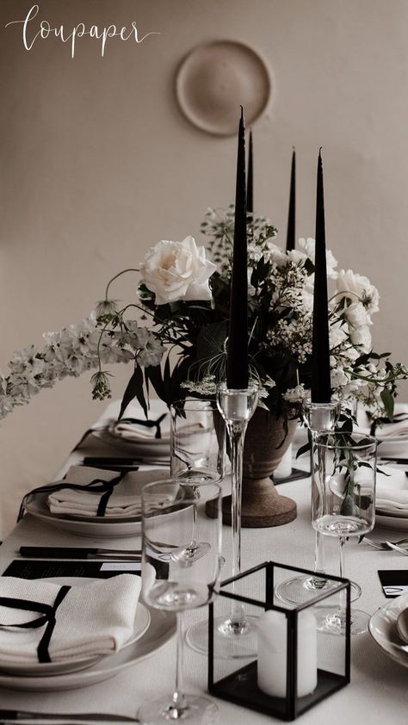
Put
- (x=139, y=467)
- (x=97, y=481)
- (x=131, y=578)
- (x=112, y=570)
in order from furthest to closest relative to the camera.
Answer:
1. (x=139, y=467)
2. (x=97, y=481)
3. (x=112, y=570)
4. (x=131, y=578)

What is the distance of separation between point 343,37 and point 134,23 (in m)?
0.93

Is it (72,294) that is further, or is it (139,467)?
(72,294)

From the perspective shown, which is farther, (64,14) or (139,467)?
(64,14)

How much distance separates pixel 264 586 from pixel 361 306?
632 millimetres

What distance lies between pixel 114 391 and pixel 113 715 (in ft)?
9.61

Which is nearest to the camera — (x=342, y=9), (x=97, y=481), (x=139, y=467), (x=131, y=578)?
(x=131, y=578)

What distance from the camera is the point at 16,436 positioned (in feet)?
12.4

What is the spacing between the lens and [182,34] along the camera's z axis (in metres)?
3.51

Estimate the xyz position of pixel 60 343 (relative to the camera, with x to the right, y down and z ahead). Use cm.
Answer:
(-25, -3, 136)

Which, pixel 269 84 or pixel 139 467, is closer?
pixel 139 467

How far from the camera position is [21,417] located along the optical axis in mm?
3754

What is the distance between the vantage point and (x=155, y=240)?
3639 millimetres

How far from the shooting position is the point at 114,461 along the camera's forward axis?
6.24ft

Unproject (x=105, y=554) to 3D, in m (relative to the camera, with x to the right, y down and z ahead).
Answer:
(-0.16, 0.31, 1.26)

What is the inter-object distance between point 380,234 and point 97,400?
1.48 m

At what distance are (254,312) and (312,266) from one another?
0.55ft

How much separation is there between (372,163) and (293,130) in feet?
1.25

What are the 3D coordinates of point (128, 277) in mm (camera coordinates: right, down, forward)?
(-351, -395, 3650)

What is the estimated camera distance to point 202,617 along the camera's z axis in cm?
102

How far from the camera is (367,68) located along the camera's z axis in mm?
3463

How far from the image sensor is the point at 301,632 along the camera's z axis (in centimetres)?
79

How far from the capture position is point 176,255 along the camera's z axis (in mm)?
1249
